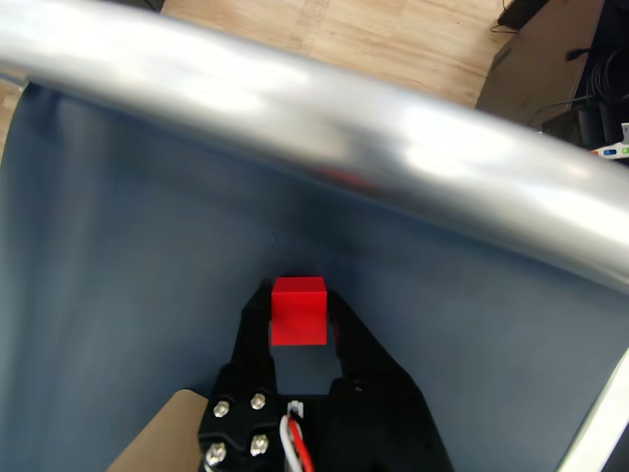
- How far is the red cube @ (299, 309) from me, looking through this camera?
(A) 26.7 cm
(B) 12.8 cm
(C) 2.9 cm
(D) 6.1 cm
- B
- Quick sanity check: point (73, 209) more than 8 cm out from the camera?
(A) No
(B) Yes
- B
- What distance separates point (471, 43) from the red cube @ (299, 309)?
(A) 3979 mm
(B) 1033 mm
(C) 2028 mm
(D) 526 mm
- B
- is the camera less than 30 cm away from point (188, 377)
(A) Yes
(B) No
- A
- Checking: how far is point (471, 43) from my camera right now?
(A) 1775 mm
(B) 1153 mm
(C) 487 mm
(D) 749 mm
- D
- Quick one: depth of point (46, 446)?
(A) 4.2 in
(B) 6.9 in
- B
